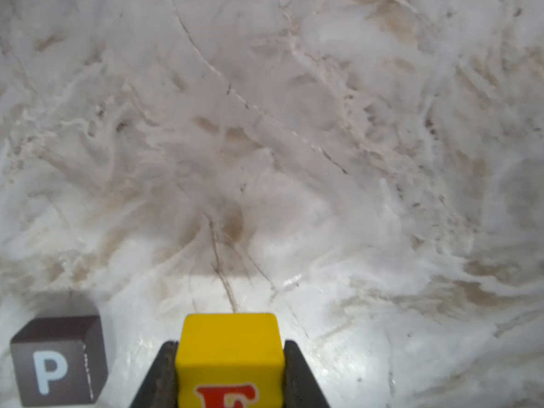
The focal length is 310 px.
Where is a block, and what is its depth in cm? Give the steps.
Position in the image: (228, 360)
Opposite edges: (178, 380), (282, 380)
Apparent size = 282 - 178 = 104 px
Actual size: about 2.7 cm
Distance from the camera = focal length * actual size / apparent size = 310 * 2.7 / 104 = 8.0 cm
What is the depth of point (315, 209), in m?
0.127
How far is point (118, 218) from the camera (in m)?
0.128
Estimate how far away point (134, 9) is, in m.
0.117
